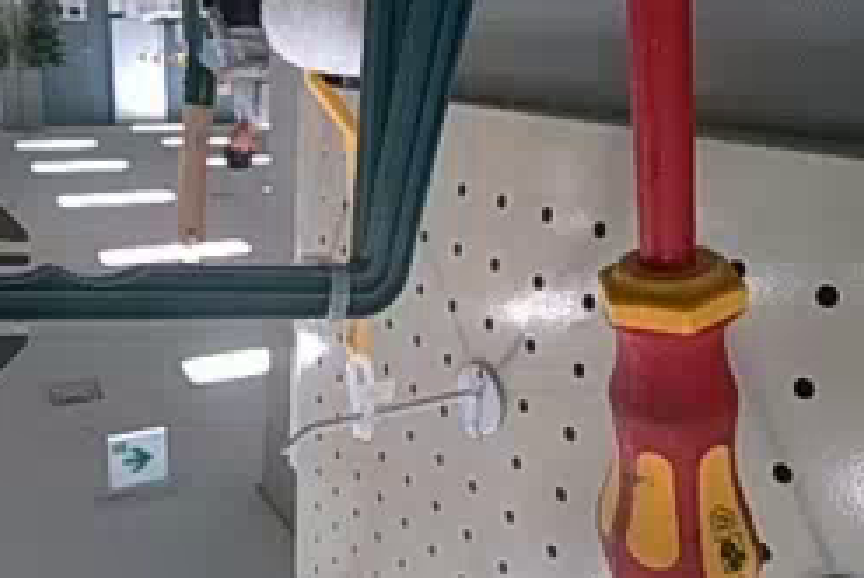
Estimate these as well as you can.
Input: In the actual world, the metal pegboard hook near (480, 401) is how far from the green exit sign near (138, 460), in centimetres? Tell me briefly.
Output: Roughly 279.5cm in a straight line.
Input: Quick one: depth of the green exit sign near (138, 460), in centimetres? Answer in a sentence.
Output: It's roughly 296.3cm from the lens.
